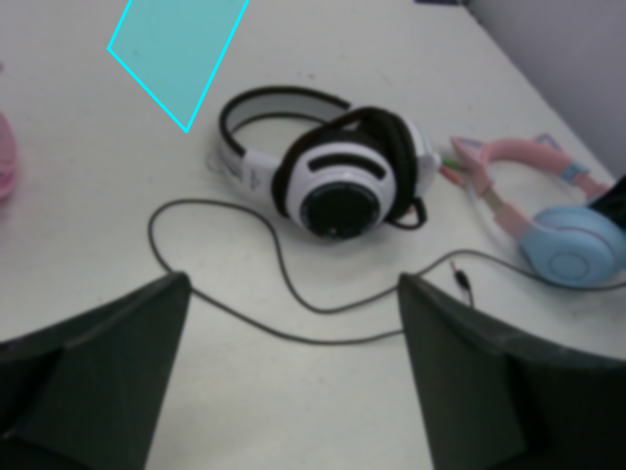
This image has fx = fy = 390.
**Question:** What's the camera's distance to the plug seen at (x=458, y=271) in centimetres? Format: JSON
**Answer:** {"result_cm": 38.1}

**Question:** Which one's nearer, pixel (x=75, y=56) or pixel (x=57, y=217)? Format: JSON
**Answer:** {"result": "pixel (x=57, y=217)"}

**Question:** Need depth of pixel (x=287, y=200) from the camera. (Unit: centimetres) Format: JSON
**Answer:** {"result_cm": 32.4}

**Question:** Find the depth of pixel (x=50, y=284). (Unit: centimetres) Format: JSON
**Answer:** {"result_cm": 28.6}

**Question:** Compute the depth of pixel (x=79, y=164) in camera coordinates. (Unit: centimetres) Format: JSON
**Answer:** {"result_cm": 34.2}

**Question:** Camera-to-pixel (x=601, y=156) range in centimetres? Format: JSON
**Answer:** {"result_cm": 60.6}

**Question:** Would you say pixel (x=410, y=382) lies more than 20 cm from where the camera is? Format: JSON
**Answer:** {"result": true}

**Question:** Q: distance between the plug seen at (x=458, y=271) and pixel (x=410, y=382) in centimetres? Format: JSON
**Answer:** {"result_cm": 12.5}

